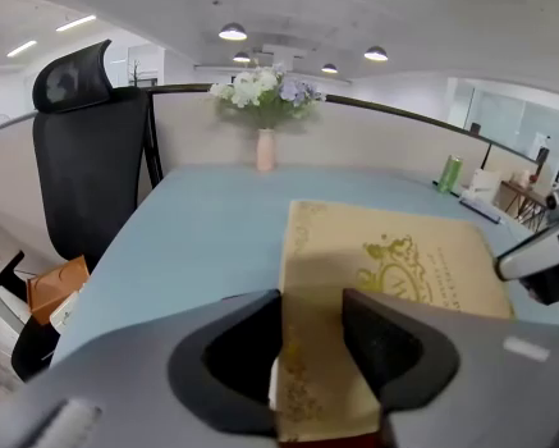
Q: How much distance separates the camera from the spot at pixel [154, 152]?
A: Maybe 55.9cm.
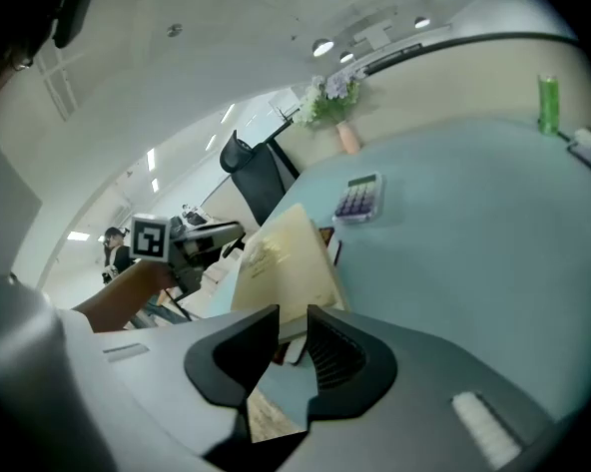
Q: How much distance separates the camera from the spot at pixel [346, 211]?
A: Maybe 29.2cm.
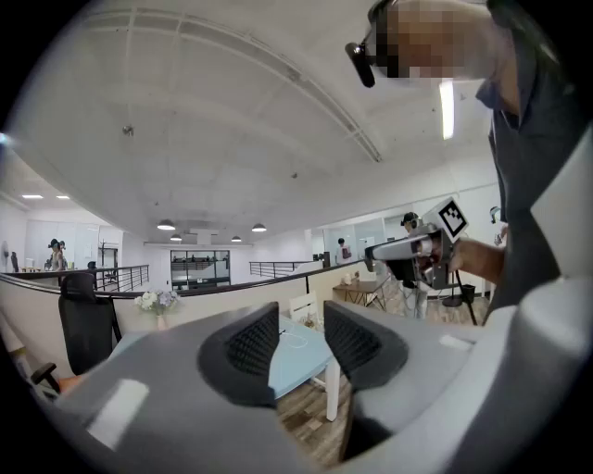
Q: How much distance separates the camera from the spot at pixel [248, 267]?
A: Maybe 696.1cm.
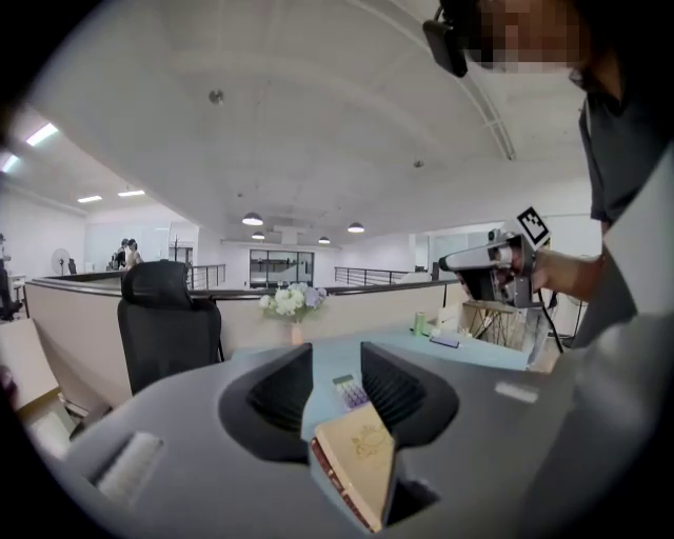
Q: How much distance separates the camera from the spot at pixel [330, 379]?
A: Maybe 48.6cm.
